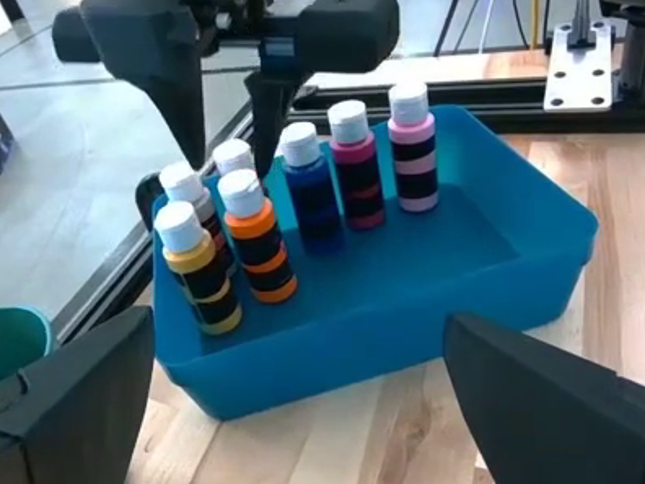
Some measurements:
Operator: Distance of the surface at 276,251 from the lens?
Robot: 36.2 cm.
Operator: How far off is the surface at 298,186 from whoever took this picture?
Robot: 38.6 cm.
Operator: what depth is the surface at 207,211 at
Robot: 37.8 cm.
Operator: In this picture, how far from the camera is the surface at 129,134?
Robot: 271.3 cm.
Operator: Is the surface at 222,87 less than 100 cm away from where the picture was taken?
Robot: No.
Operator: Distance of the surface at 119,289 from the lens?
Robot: 40.9 cm.
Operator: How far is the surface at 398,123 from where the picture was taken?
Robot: 39.5 cm.
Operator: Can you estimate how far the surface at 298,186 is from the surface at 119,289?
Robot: 16.7 cm.
